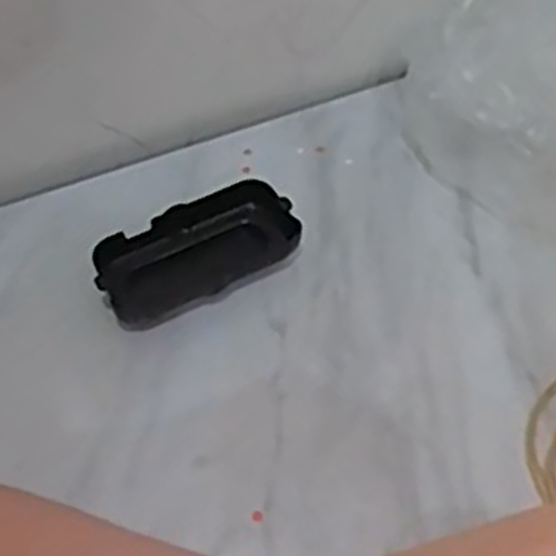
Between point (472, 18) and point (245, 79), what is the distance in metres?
0.14

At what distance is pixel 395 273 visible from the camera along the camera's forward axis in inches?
20.39

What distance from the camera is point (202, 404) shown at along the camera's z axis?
0.48 meters

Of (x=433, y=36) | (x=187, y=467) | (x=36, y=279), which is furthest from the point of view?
(x=433, y=36)

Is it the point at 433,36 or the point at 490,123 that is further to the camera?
the point at 433,36

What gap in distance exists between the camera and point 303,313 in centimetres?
50.6

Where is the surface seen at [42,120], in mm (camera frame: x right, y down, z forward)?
(-138, -92, 533)

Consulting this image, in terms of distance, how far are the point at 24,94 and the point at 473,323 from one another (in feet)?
0.91

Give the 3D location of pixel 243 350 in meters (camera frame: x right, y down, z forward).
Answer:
(-0.018, 0.038, 0.493)

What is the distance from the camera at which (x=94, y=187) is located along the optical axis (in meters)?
0.56

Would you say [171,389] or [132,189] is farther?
[132,189]

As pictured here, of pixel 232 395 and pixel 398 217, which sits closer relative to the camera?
pixel 232 395

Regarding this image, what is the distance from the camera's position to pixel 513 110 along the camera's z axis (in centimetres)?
49.3

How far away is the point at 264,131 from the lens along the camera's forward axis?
1.909ft

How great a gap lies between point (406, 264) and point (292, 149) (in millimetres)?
107

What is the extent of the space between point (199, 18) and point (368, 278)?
6.78 inches

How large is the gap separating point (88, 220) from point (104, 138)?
0.06m

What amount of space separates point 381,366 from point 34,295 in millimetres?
192

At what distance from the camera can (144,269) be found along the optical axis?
1.682ft

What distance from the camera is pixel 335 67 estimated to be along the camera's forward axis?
0.58 m

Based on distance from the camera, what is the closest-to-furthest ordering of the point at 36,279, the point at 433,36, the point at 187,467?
the point at 187,467 < the point at 36,279 < the point at 433,36

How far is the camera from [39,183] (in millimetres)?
566

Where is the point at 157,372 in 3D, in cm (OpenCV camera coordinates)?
(-6.3, 5.0, 48.7)
